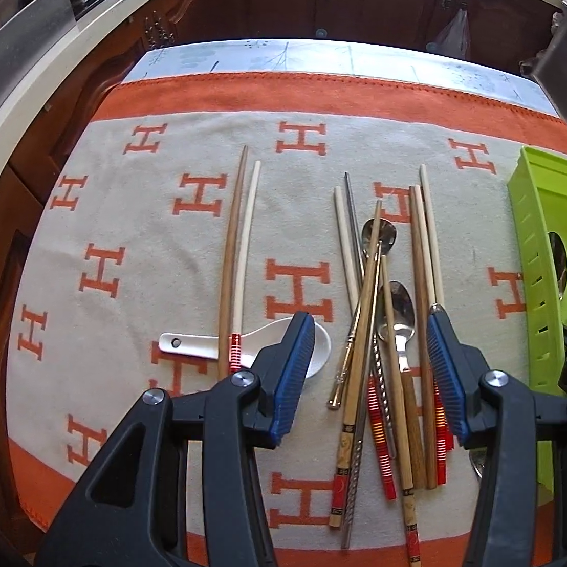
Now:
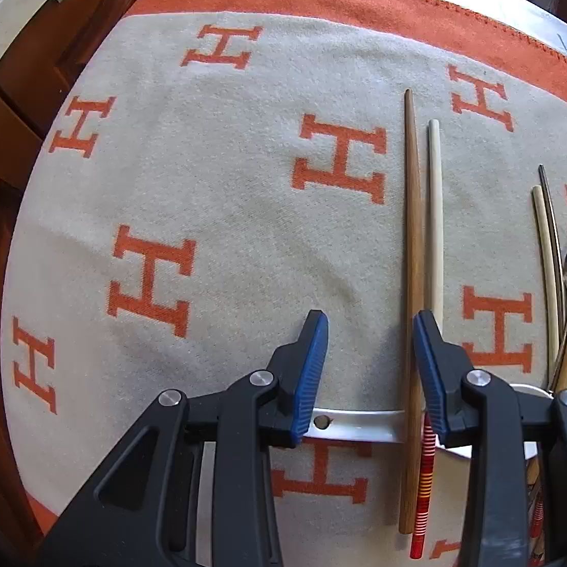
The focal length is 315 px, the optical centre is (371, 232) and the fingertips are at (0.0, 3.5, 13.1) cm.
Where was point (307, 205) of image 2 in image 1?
[178, 222]
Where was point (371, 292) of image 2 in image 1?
[207, 265]
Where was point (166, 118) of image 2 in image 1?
[113, 185]
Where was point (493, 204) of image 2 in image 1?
[296, 206]
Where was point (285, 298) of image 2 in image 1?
[164, 271]
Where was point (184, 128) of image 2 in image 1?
[122, 190]
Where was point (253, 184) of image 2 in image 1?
[153, 215]
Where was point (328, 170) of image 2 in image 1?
[192, 202]
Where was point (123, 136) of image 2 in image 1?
[91, 197]
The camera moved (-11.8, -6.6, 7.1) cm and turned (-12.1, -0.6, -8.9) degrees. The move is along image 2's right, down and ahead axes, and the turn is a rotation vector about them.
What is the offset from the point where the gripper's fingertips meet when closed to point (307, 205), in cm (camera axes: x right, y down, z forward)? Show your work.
Same point in image 1: (178, 222)
Lens distortion: too large to triangulate
Depth by eye ≈ 14.4 cm
Right of the camera = (x - centre x) * depth / focal length = (307 - 371) * 14.4 / 315 = -2.9 cm
Down from the camera = (y - centre y) * depth / focal length = (205 - 232) * 14.4 / 315 = -1.2 cm
Offset = (right, down, depth) - fingertips = (-2.9, -1.2, 14.4) - (0.0, 3.5, 13.1) = (-2.9, -4.7, 1.3) cm
Between the fingers? no
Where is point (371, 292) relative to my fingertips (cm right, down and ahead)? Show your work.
Same point in image 1: (207, 265)
Lens distortion: too large to triangulate
Depth by eye ≈ 13.9 cm
Right of the camera = (x - centre x) * depth / focal length = (371 - 371) * 13.9 / 315 = 0.0 cm
Down from the camera = (y - centre y) * depth / focal length = (292 - 232) * 13.9 / 315 = 2.6 cm
Offset = (right, down, depth) - fingertips = (0.0, 2.6, 13.9) - (0.0, 3.5, 13.1) = (0.0, -0.9, 0.8) cm
Between the fingers? maybe
